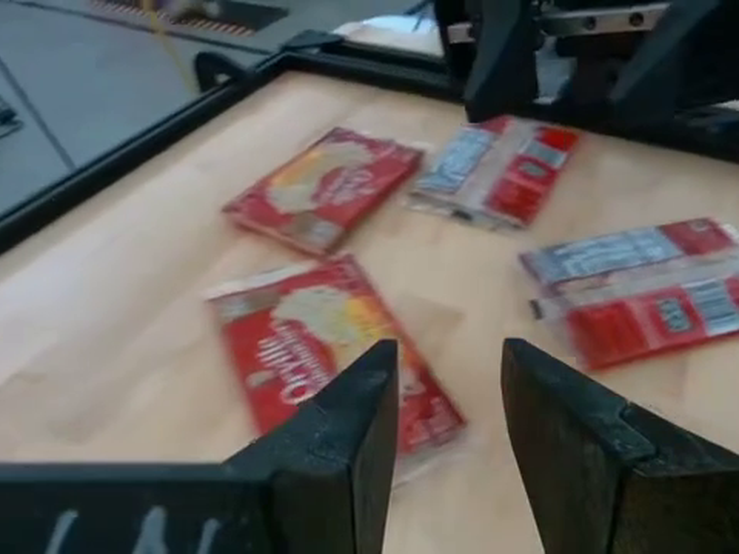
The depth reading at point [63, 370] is 325 millimetres.
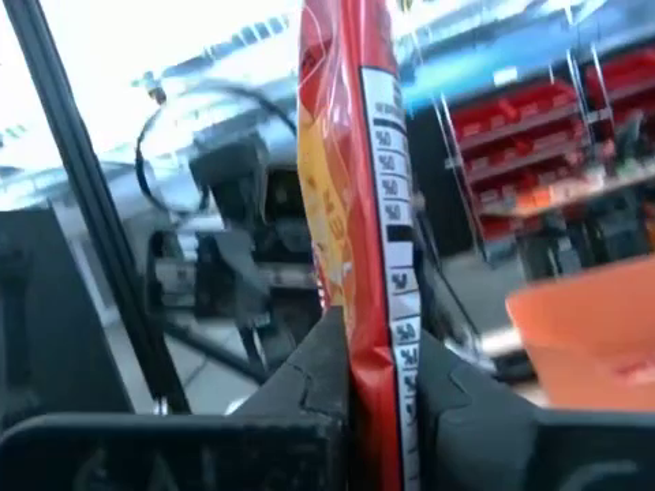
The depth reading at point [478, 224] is 3677 millimetres.
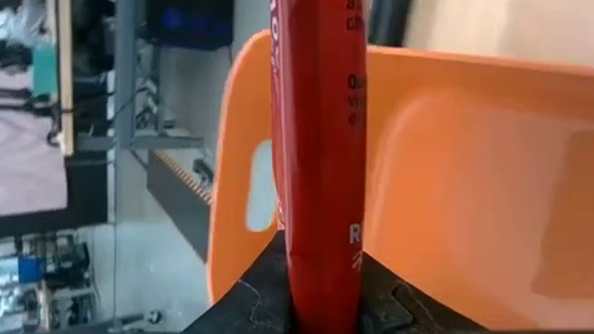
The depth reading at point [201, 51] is 2515 millimetres.
